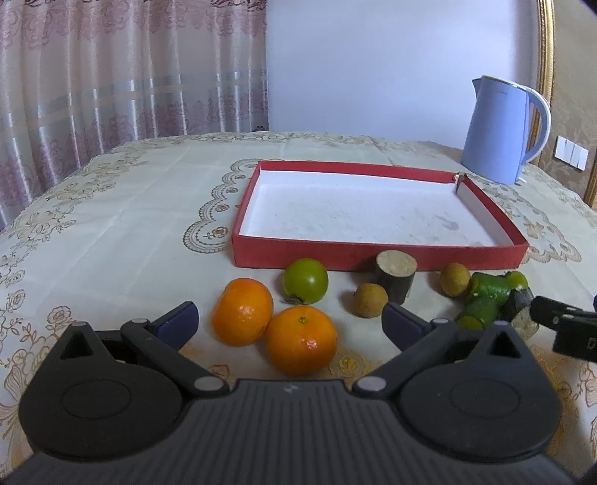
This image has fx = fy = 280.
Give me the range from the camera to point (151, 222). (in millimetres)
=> Depth: 306mm.
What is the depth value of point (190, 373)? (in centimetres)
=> Close to 6.4cm.
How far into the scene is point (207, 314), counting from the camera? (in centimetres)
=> Close to 19.7cm.
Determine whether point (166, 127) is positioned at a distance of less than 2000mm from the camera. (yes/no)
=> yes
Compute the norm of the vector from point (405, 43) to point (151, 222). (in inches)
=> About 45.9in apart.
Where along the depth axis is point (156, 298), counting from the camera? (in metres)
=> 0.207m, roughly.
